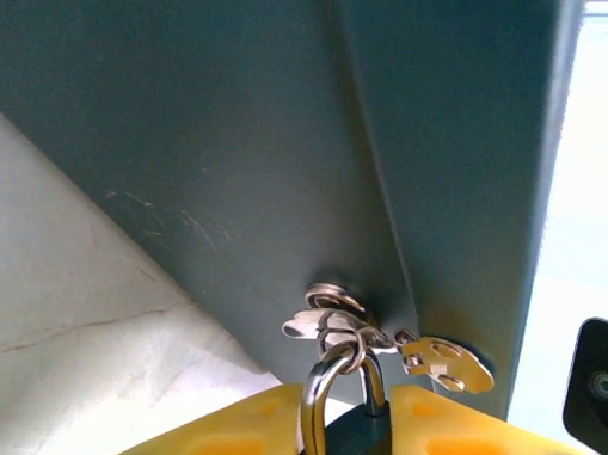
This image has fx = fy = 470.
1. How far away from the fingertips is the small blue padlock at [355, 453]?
0.6 inches
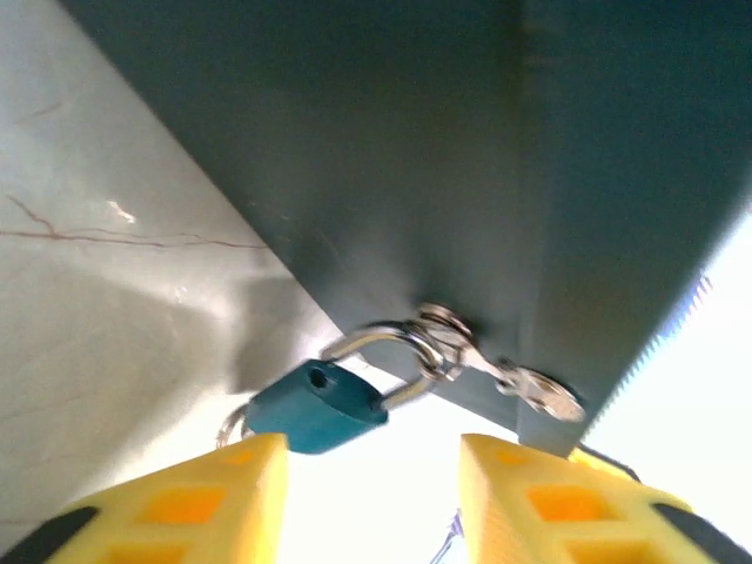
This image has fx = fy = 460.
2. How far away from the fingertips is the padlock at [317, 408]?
0.6 inches
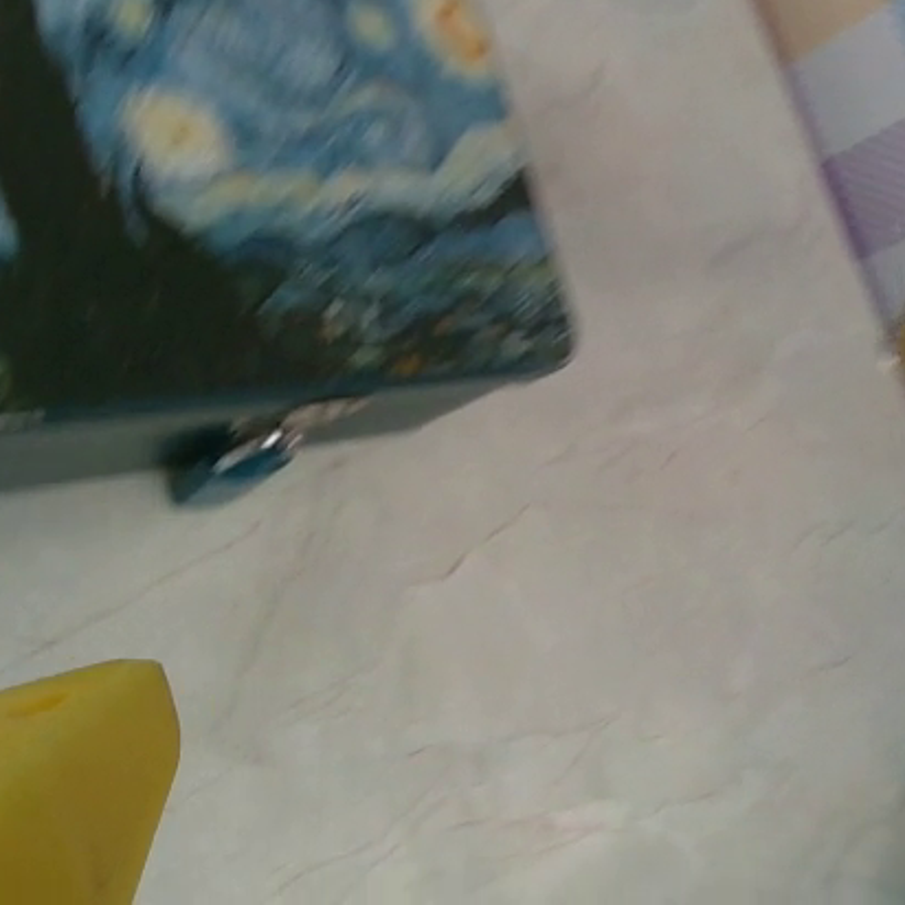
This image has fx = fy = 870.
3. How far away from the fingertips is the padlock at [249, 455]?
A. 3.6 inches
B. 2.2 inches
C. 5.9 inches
C
